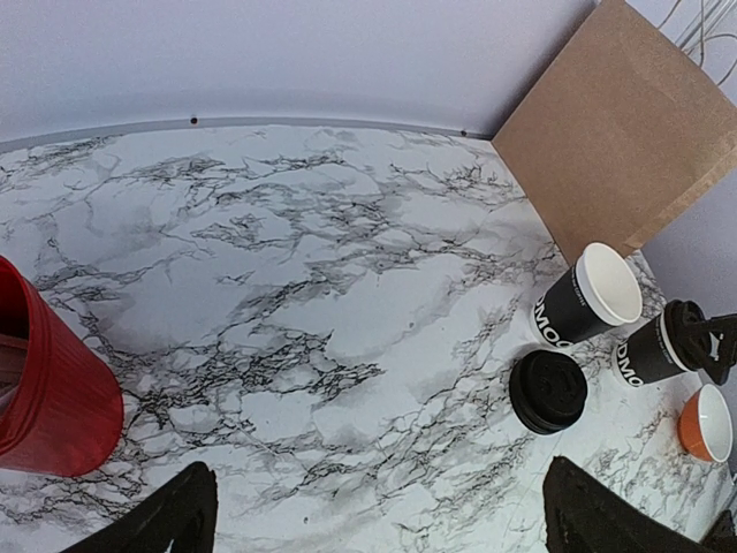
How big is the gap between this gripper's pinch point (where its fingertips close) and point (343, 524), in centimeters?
21.5

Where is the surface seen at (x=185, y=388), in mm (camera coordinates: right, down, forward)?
(-149, 82, 275)

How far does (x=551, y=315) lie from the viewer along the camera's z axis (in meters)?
0.383

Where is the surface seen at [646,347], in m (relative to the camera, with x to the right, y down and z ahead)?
(0.316, 0.074, 0.375)

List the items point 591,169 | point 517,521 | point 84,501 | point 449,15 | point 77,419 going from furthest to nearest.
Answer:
point 591,169
point 449,15
point 517,521
point 84,501
point 77,419

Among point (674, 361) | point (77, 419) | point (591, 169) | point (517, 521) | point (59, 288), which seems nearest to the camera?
point (77, 419)

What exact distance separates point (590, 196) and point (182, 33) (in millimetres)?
531

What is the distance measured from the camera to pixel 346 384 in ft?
1.052

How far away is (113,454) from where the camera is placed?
23.0cm

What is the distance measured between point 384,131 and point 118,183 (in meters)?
0.343

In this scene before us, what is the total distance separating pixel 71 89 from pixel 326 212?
1.159 ft

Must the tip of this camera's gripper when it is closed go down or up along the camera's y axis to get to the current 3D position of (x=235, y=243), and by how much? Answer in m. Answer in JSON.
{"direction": "up", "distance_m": 0.091}

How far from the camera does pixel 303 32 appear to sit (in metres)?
0.381

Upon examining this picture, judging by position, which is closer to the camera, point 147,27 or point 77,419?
point 77,419

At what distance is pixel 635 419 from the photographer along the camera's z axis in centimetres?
40.3

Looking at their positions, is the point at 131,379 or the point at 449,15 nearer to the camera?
the point at 131,379

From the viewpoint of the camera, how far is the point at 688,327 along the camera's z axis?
1.067 ft

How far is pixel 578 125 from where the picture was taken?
0.440m

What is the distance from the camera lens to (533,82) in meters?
0.530

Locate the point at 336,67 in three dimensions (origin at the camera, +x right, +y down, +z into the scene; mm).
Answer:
(-49, -273, 438)

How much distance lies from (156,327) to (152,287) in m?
0.039

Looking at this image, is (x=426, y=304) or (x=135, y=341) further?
(x=426, y=304)

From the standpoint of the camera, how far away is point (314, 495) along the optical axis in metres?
0.267

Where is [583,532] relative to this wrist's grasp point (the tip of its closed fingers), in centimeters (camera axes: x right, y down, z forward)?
(4.8, 0.5, -2.3)

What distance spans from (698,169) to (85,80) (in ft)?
2.306

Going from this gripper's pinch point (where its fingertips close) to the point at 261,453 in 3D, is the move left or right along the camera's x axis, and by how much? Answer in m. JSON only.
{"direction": "left", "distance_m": 0.088}

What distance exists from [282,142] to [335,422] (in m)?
0.322
